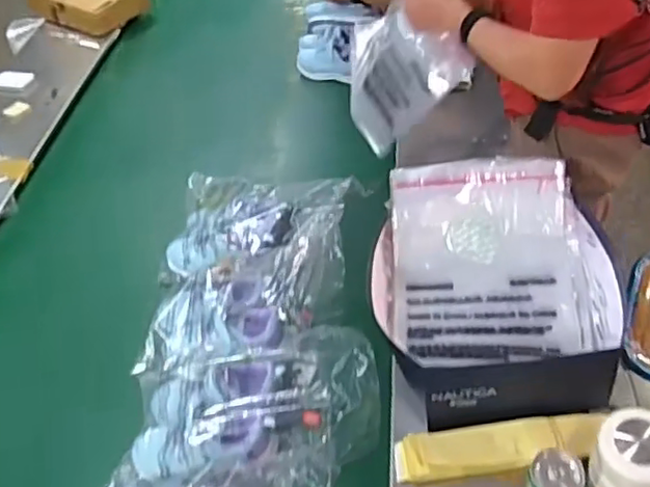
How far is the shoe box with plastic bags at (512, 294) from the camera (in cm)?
94.9
